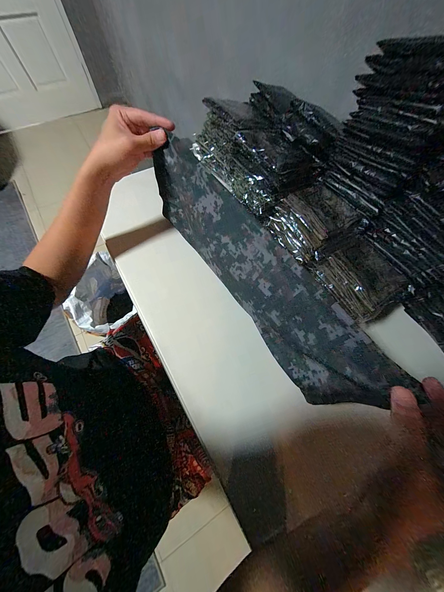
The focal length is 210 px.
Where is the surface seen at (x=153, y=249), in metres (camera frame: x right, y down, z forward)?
(-0.154, -0.107, 0.465)

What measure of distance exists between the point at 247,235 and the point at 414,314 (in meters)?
0.380

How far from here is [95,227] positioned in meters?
0.390

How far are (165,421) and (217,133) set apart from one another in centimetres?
65.5

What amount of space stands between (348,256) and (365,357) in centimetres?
22.6

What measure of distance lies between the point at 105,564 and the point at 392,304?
22.30 inches

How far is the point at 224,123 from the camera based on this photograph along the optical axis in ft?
1.479

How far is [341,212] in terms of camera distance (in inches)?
16.36

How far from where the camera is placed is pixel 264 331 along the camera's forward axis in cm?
38.1

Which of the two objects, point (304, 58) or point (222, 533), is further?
point (222, 533)

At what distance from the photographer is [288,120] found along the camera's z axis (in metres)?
0.430

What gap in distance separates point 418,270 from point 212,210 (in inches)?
14.75

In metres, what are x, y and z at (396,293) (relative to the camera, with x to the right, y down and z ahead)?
(0.307, -0.004, 0.362)

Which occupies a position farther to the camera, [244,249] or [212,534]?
[212,534]

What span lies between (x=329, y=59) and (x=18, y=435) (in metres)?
0.831

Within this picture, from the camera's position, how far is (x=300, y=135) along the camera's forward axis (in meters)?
0.425

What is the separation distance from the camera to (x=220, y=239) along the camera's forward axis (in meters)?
0.321

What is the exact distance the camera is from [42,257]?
369mm

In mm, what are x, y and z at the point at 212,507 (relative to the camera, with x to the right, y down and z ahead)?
(-39, 883, 855)

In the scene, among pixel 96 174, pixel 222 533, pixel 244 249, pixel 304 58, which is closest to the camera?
pixel 244 249

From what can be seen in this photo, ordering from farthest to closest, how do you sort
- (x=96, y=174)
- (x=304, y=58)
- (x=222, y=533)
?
(x=222, y=533) > (x=304, y=58) > (x=96, y=174)

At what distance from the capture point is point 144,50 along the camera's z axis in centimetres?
38.3
